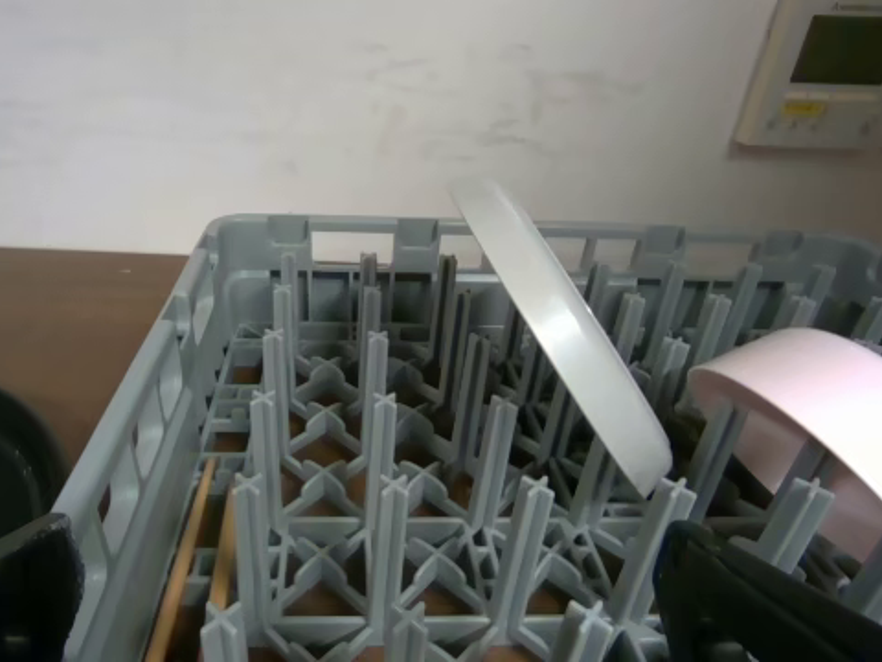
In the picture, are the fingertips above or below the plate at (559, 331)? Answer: Below.
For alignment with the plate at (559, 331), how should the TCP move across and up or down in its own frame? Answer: 7.5 centimetres to the right, then 2.3 centimetres down.
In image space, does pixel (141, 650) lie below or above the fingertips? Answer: Below.
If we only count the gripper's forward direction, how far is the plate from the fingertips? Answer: Approximately 13.4 centimetres.
